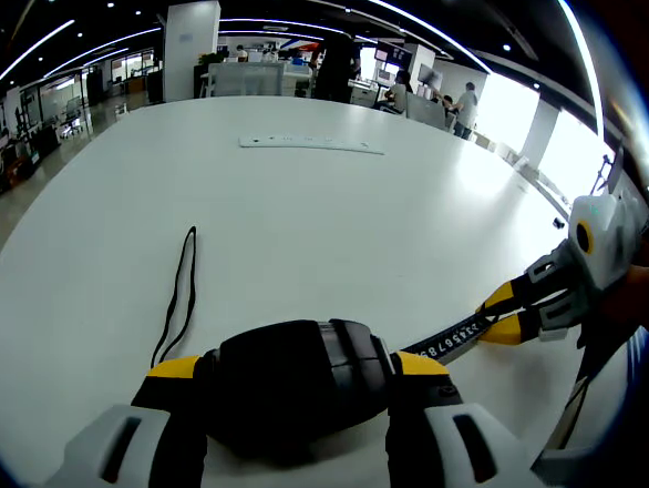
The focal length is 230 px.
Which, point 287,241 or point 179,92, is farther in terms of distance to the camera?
point 179,92

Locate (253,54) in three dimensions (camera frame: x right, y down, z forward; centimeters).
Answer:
(-143.5, -412.1, 365.6)

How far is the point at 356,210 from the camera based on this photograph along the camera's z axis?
28.1cm

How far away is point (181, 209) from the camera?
22.1 cm

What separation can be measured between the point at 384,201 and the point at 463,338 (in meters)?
0.21

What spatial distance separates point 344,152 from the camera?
0.42 meters

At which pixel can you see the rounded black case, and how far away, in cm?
(296,407), 6.0 cm

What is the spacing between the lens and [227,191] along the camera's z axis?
0.26 metres

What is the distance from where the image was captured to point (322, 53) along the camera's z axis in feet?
7.10

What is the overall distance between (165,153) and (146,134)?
175mm

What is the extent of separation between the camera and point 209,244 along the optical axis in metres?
0.20

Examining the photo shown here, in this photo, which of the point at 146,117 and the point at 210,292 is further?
the point at 146,117

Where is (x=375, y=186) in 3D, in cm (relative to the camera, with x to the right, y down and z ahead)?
(7.8, -8.6, 33.9)

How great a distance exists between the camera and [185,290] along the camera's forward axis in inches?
6.17

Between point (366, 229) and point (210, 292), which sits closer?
point (210, 292)

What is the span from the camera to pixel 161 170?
0.27 m

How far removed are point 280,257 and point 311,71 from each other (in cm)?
306.8

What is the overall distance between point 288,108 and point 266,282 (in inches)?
25.87
